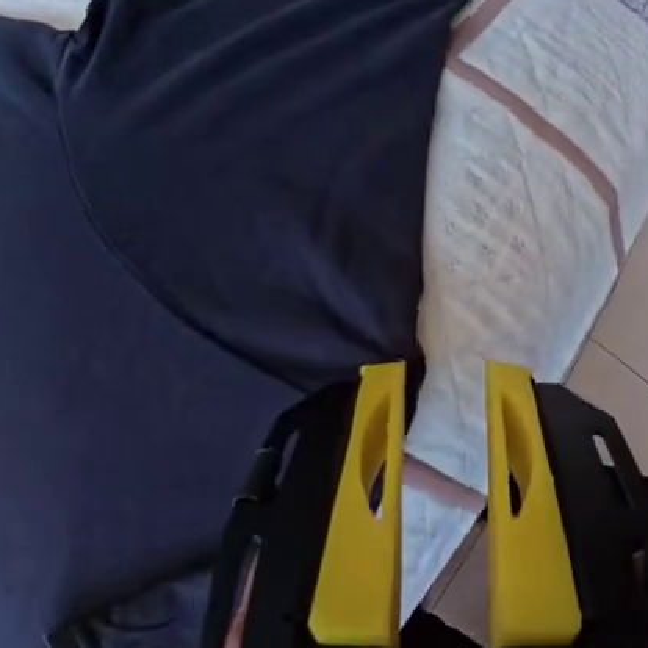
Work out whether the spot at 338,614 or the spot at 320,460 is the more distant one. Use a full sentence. Of the spot at 338,614 and the spot at 320,460, the one with the larger depth is the spot at 320,460.
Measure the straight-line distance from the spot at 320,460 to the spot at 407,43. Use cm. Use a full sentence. The spot at 407,43 lies at a distance from the spot at 320,460 of about 28.3 cm.
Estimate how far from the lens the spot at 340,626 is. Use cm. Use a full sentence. The z-distance from the camera to the spot at 340,626 is 5.8 cm.
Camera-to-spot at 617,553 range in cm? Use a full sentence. The distance from the camera to the spot at 617,553 comes out to 5.8 cm.
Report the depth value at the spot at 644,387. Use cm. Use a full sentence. The camera is separated from the spot at 644,387 by 84.1 cm.
